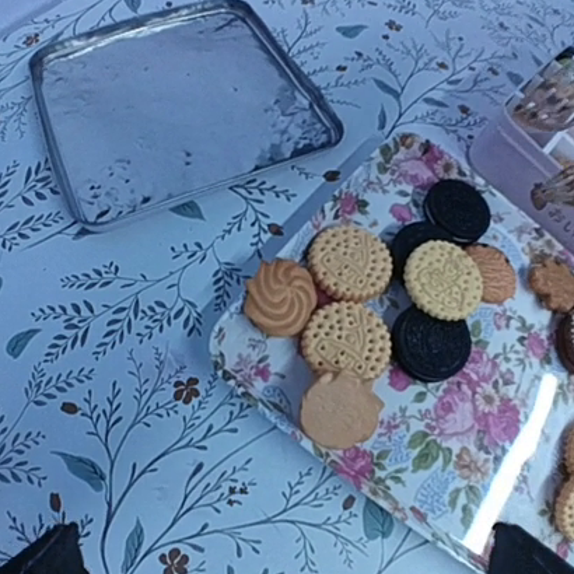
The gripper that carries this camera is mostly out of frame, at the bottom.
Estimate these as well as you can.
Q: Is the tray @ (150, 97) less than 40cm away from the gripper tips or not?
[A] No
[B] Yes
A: B
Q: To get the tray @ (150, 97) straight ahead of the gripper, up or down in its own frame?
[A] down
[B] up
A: B
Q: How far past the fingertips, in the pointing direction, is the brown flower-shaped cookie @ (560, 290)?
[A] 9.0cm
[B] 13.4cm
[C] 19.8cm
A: C
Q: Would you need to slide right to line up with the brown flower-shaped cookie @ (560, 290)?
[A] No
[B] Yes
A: B
